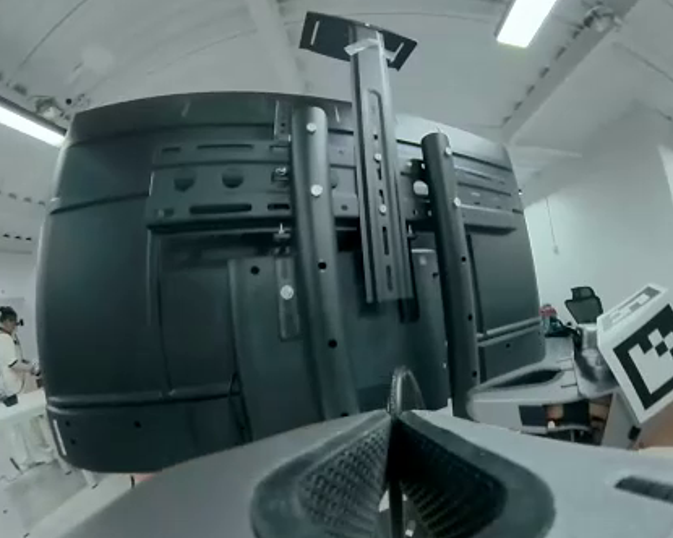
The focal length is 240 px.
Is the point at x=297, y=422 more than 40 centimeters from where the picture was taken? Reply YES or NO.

NO

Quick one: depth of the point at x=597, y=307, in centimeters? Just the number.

183.7

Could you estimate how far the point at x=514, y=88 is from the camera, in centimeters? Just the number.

160.4

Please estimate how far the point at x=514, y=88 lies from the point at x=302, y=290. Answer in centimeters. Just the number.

264.0

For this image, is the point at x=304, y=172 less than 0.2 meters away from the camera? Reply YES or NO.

NO

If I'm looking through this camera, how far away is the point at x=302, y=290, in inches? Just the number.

11.4

